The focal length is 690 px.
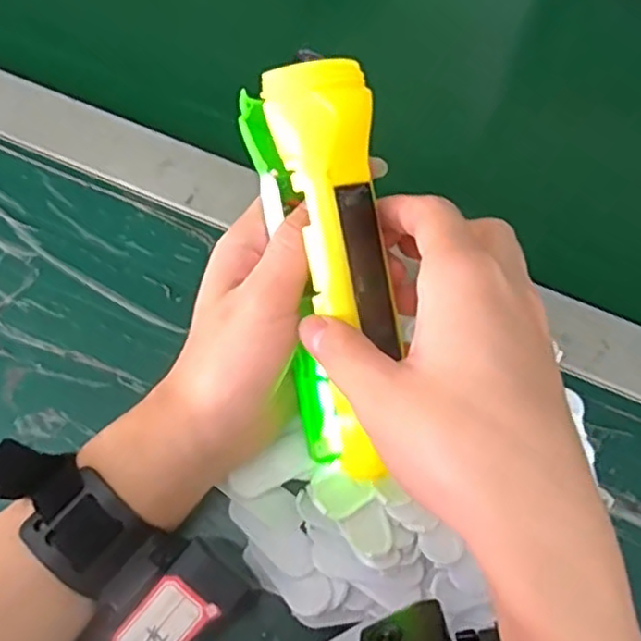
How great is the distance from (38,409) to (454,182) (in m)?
0.565

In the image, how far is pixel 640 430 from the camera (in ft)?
1.122

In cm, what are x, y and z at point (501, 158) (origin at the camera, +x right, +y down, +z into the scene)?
(19.9, -17.8, 75.2)

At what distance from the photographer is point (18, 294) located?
353mm

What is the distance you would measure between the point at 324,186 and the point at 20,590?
0.192 m

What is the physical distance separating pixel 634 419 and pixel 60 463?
27.0 cm

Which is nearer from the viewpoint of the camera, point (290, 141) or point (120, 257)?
point (290, 141)

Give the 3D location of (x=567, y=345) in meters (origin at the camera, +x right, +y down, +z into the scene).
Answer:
(0.128, 0.013, 0.356)

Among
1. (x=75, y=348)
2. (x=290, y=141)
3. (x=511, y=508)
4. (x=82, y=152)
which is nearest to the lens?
(x=511, y=508)

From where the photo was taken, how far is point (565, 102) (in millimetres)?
707

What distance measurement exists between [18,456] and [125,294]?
0.390ft

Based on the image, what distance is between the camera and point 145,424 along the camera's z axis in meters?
0.274

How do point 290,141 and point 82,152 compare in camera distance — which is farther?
point 82,152

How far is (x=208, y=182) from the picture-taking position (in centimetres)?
38.0

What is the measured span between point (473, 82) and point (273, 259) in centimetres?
52.8

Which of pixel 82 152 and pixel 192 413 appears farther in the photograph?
pixel 82 152

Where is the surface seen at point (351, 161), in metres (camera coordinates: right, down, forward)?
(0.012, -0.063, 0.268)

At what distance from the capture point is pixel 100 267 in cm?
36.1

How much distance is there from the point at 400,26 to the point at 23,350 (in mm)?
484

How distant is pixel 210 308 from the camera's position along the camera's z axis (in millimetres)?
280

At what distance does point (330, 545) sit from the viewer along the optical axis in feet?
0.989

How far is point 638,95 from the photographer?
66.3 centimetres

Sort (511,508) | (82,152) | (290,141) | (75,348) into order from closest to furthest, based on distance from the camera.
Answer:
(511,508), (290,141), (75,348), (82,152)
